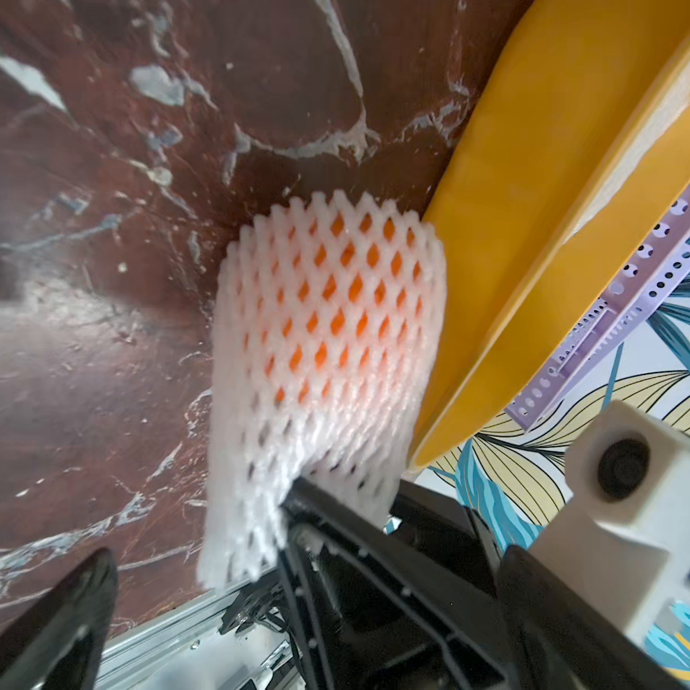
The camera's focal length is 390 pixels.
In which lateral direction, left or right, does the yellow bin at column 532, row 240 sit relative to the gripper? Answer: Right.
Ignoring left-right and up-down, how far ahead of the fingers along the tool axis is the yellow bin at column 532, row 240? I need it in mm. Answer: Approx. 86 millimetres.
For the gripper to line up with the yellow bin at column 532, row 240, what vertical move in the gripper's own frame is needed? I need it in mm. Answer: Up: 55 millimetres.
